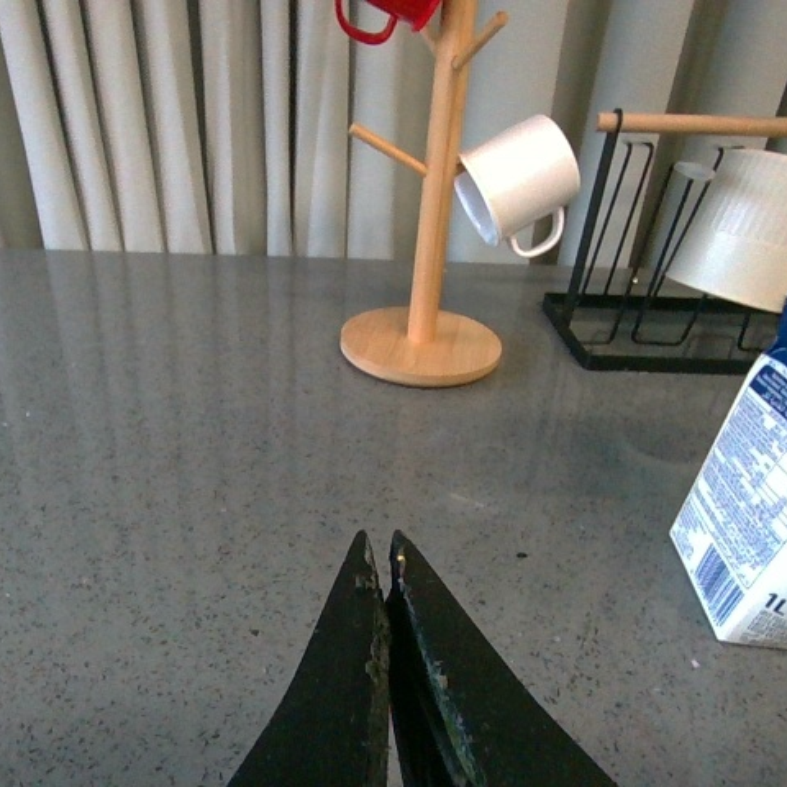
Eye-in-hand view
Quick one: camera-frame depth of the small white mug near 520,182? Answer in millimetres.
440
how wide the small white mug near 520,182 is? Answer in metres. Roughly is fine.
0.09
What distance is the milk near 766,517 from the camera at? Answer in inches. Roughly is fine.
11
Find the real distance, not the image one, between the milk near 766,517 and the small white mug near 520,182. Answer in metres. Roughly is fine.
0.26
